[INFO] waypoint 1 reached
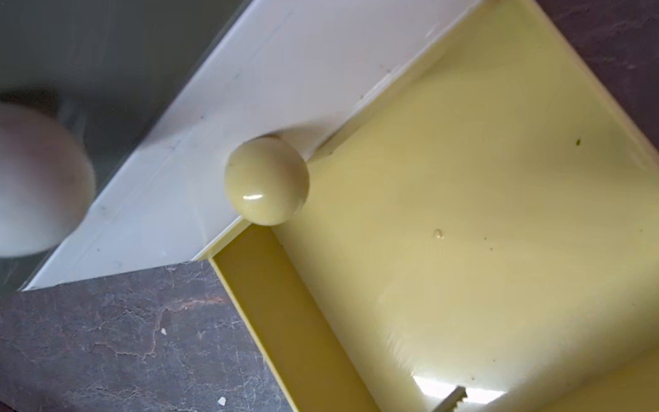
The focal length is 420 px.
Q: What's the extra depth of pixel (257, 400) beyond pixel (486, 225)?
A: Something like 11.0 centimetres.
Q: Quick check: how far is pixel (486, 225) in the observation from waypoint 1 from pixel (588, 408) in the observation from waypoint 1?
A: It comes to 9.0 centimetres.
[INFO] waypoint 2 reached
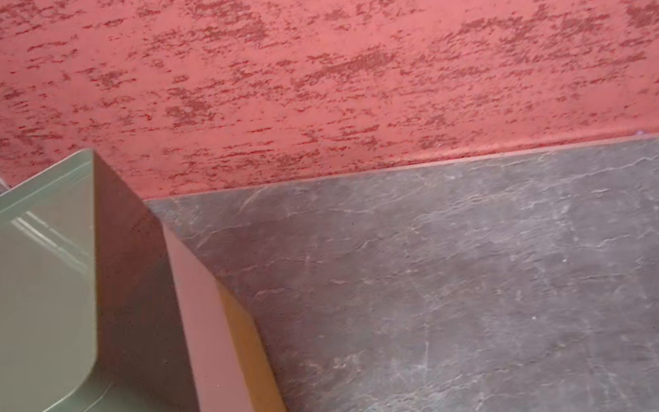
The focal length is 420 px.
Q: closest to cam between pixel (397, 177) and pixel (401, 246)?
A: pixel (401, 246)
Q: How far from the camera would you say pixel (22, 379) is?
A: Pixel (22, 379) sits about 20.3 centimetres away.
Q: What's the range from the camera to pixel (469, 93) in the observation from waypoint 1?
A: Around 21.0 centimetres.
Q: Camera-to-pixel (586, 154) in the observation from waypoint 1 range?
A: Close to 18.0 centimetres.
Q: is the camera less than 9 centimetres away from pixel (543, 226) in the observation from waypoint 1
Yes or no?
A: no
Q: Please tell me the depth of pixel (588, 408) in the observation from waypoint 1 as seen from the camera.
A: That's 16.0 centimetres.
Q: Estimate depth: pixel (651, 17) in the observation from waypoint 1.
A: 16.7 centimetres or so.
